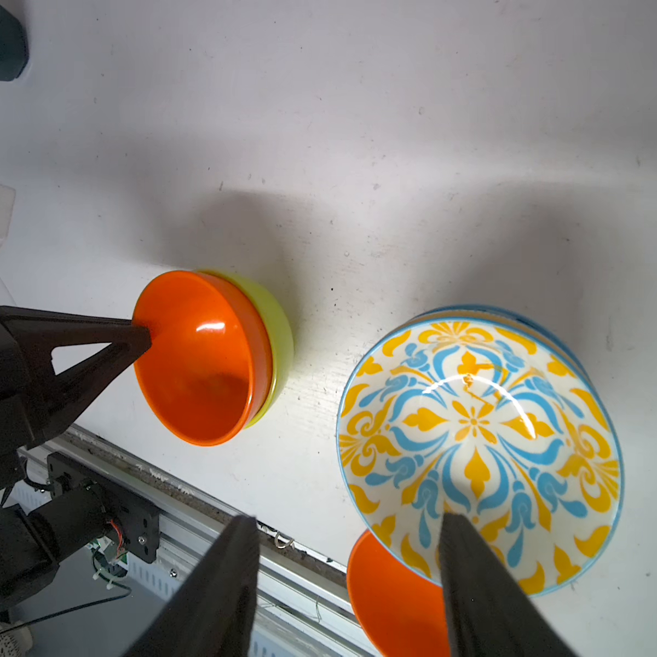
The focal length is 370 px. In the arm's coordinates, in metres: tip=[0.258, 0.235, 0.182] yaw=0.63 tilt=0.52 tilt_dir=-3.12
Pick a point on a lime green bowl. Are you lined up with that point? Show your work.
Lime green bowl: pixel (279, 325)
Going straight down, the gripper lands at: (442, 385)
Offset right in the image ≈ -0.116 m
Offset up in the image ≈ 0.020 m
Image right, in the arm's axes = (cos(yaw), sin(yaw)) = (cos(0.63), sin(0.63)) = (0.808, 0.589)
Image up, in the arm's axes = (-sin(yaw), cos(yaw)) = (-0.589, 0.808)
Move = offset right × image right + offset up × image up = -0.116 × (0.808, 0.589) + 0.020 × (-0.589, 0.808) = (-0.106, -0.052) m
New position = tip + move = (0.258, 0.235) + (-0.106, -0.052) = (0.152, 0.183) m
Length of the move = √((-0.106)² + (-0.052)²) = 0.118 m
Lined up (within 0.02 m)? 0.118 ≥ 0.02, so no
